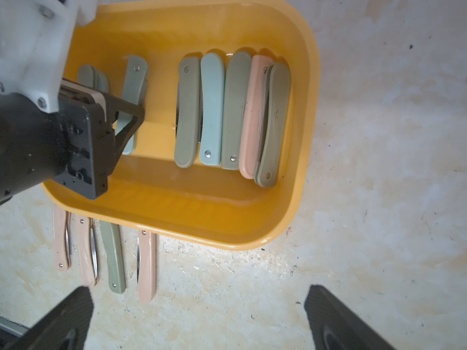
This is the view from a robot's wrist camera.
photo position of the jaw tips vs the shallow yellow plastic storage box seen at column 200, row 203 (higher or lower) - lower
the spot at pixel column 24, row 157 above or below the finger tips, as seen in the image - above
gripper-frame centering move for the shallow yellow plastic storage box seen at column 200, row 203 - left by 3 mm / down by 50 mm
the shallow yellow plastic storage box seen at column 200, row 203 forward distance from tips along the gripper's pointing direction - 121 mm
